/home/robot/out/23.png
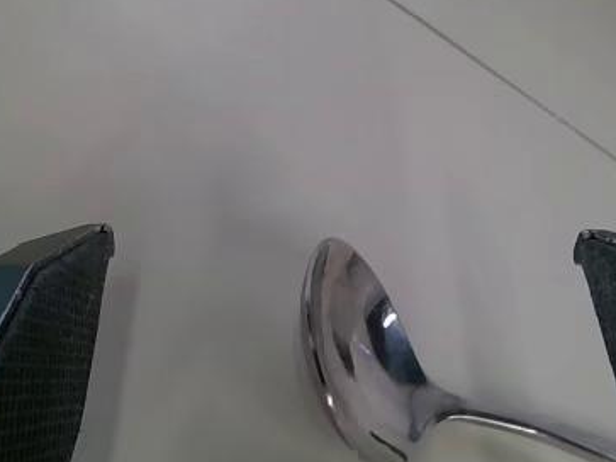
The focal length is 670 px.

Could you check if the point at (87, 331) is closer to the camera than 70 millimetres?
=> no
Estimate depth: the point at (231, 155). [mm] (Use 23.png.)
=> I'd say 155 millimetres.
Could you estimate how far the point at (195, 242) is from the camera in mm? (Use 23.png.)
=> Somewhere near 134 millimetres.
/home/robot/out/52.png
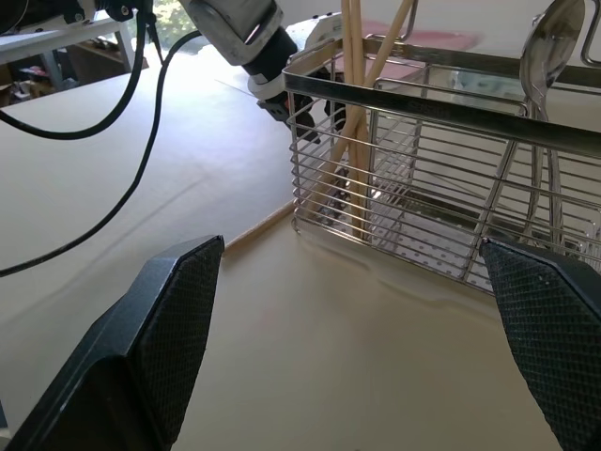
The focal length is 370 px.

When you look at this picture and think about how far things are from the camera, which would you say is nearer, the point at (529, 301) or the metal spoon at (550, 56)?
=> The point at (529, 301) is in front.
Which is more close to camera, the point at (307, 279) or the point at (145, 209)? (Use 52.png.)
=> The closer one is the point at (307, 279).
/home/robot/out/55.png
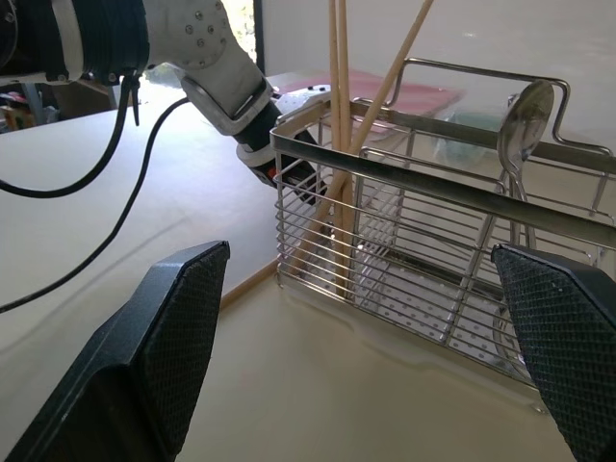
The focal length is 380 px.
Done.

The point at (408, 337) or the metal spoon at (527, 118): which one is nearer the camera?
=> That would be the metal spoon at (527, 118).
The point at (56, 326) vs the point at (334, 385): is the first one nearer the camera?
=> no
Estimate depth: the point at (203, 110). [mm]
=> Somewhere near 316 millimetres.
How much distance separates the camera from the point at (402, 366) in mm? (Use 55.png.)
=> Maybe 262 millimetres.
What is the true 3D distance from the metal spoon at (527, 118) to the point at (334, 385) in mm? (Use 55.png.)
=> approx 197 millimetres
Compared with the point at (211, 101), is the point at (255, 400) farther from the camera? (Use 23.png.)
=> no
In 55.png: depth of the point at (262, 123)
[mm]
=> About 331 millimetres from the camera.
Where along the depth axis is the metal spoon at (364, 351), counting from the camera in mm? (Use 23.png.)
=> I'd say 139 millimetres.
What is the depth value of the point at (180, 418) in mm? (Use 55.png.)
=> The depth is 69 millimetres.
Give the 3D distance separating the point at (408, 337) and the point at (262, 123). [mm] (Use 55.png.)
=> Somewhere around 213 millimetres.
